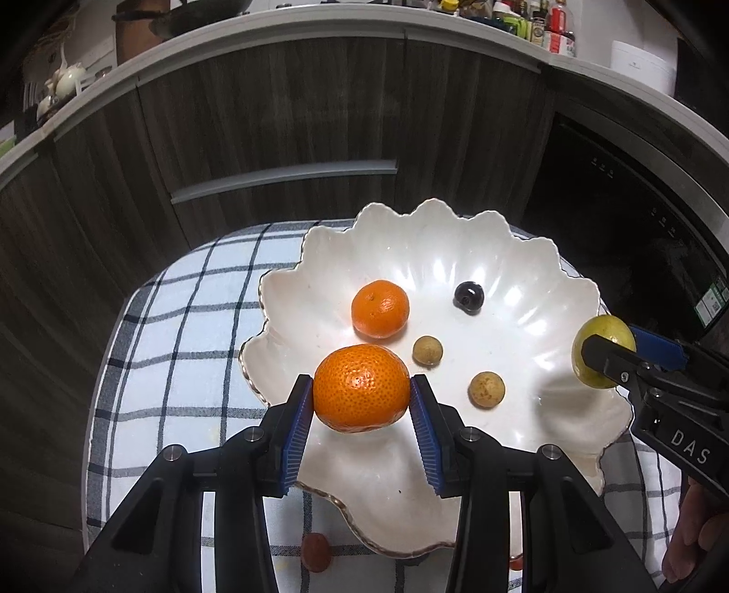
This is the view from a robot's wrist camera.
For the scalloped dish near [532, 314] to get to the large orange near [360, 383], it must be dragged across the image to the left.
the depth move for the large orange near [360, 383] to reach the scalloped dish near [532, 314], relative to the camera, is farther
